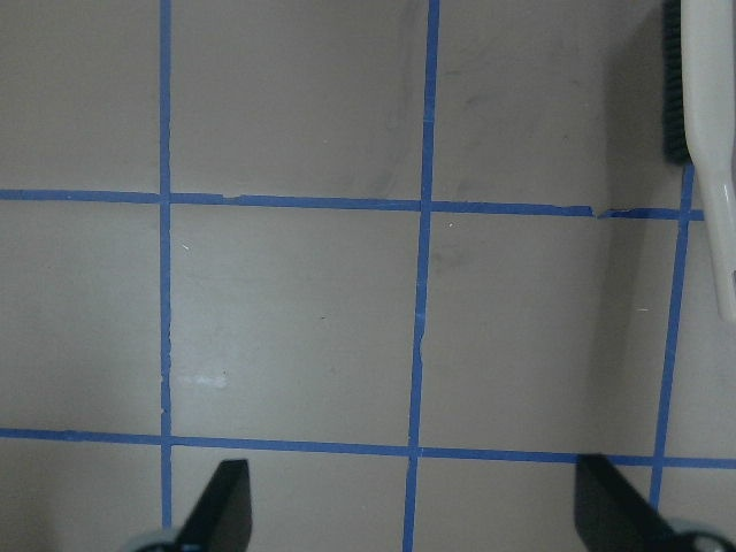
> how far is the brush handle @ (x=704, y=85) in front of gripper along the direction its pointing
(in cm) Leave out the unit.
27.9
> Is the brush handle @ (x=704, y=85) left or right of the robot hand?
right
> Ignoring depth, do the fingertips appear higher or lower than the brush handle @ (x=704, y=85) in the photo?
lower
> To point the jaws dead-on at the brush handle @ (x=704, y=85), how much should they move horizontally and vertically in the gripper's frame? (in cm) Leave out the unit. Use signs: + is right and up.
(25.4, 18.5)
